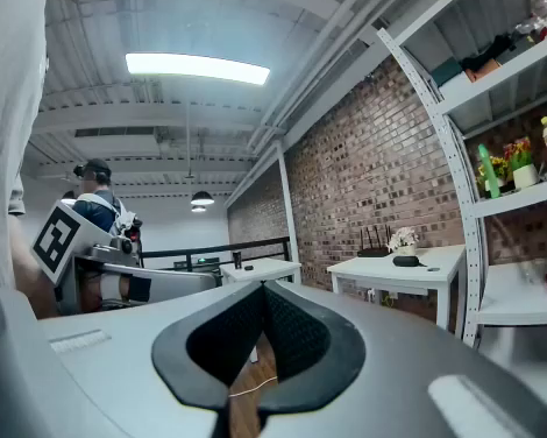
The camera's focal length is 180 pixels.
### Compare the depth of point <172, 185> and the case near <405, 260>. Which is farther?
Point <172, 185>

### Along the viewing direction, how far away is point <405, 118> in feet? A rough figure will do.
4ft

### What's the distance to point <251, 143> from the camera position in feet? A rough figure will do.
9ft

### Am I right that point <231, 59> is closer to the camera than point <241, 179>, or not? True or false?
True

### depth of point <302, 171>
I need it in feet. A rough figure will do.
8ft

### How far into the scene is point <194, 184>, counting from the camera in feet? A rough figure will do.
16ft

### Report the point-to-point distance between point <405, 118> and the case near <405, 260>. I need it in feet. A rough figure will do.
4ft

